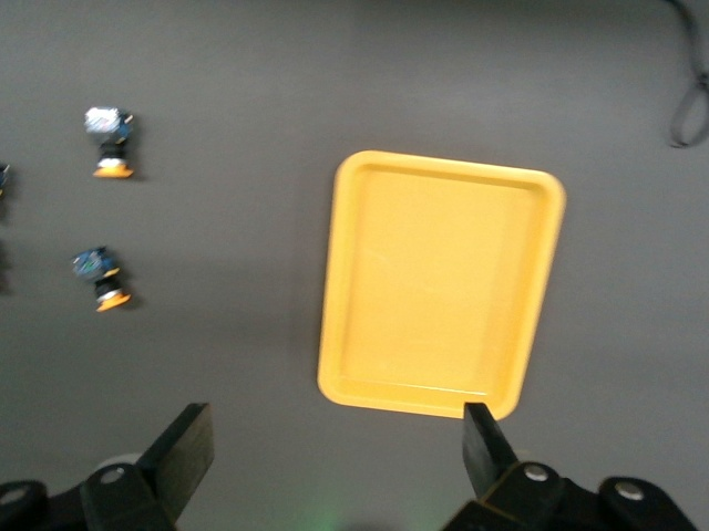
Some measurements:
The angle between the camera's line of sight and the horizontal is 75°.
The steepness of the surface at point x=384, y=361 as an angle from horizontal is 1°.
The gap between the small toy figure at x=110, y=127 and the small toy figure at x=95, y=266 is 9.3 cm.
